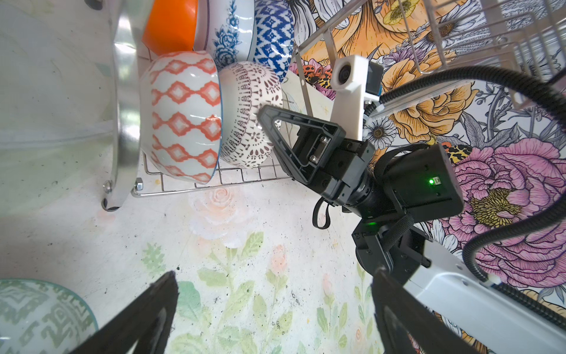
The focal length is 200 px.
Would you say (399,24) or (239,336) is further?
(399,24)

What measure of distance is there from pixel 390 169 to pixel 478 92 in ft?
2.05

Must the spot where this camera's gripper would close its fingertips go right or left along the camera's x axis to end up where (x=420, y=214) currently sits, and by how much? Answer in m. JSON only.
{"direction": "right", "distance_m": 0.158}

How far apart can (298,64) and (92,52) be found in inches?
12.54

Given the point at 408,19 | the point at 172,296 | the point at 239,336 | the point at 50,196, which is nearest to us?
the point at 172,296

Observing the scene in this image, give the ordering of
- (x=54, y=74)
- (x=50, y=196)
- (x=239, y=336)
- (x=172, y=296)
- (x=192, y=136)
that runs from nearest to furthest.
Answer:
(x=172, y=296)
(x=192, y=136)
(x=50, y=196)
(x=54, y=74)
(x=239, y=336)

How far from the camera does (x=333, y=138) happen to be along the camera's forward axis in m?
0.20

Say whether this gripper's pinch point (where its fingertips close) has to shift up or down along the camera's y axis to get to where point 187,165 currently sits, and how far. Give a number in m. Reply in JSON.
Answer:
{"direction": "up", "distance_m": 0.055}

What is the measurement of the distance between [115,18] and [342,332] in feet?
1.89

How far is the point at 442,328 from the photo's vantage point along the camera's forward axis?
61 mm

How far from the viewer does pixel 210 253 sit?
27.2 cm

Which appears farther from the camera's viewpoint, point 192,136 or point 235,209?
point 235,209

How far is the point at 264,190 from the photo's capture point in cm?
36.6

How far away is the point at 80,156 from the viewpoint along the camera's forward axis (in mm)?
202

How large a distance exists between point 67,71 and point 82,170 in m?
0.10

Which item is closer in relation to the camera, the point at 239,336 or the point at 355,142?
the point at 355,142

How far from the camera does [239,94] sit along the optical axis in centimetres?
18.4

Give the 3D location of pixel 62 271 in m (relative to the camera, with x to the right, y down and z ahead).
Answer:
(-0.191, 0.084, 0.177)

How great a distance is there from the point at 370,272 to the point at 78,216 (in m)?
0.32

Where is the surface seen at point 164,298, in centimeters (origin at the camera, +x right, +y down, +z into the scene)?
(-4.6, 5.0, 8.3)

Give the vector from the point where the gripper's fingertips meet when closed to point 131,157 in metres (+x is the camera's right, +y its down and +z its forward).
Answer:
(-0.086, -0.058, 0.026)

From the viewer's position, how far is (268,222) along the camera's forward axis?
35.8cm

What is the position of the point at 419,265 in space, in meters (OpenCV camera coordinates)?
(0.167, 0.104, 0.230)

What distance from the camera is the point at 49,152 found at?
0.19 meters

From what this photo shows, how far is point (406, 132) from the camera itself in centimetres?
70.4

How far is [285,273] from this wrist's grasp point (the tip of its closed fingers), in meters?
0.29

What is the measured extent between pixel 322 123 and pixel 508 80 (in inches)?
5.74
